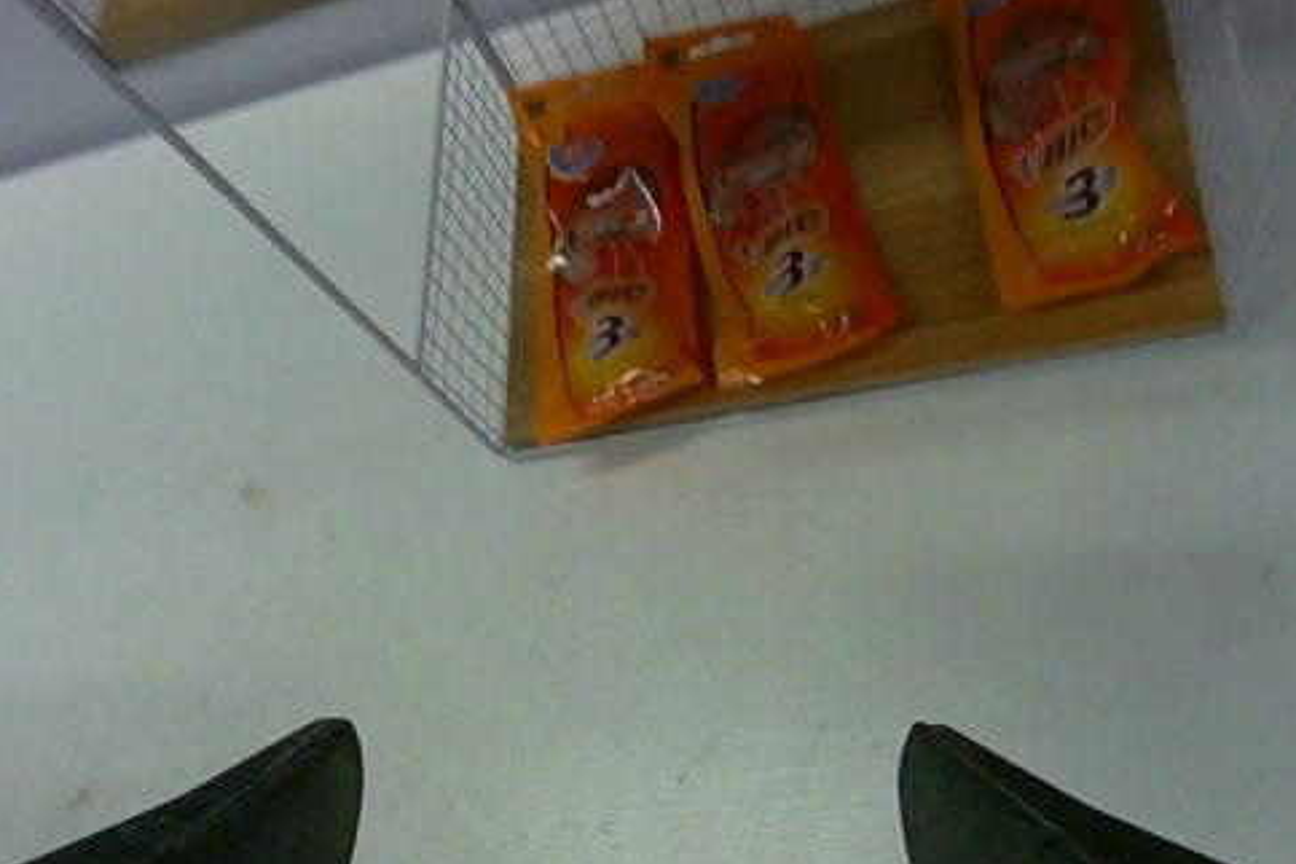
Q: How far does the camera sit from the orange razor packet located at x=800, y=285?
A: 41.5 cm.
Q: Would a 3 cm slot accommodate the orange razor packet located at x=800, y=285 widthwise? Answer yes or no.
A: No.
